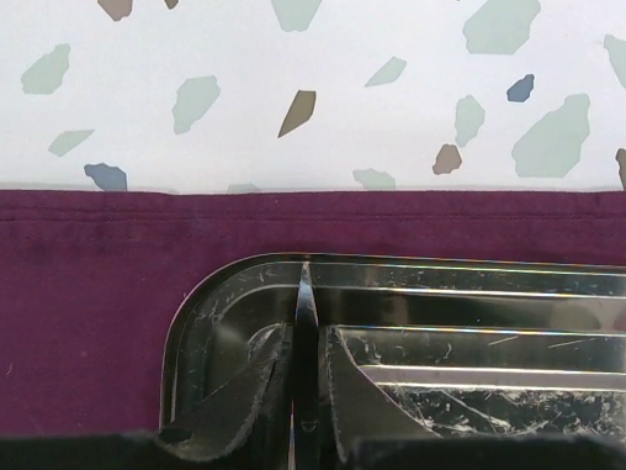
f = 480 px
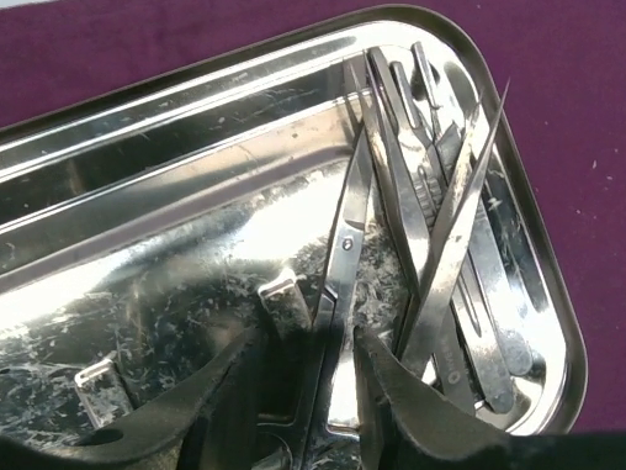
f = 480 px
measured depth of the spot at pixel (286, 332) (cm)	15.7
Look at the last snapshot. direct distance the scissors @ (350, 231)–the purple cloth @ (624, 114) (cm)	12.3
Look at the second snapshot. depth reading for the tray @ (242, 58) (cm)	15.5
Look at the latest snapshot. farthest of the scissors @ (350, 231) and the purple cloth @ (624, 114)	purple cloth
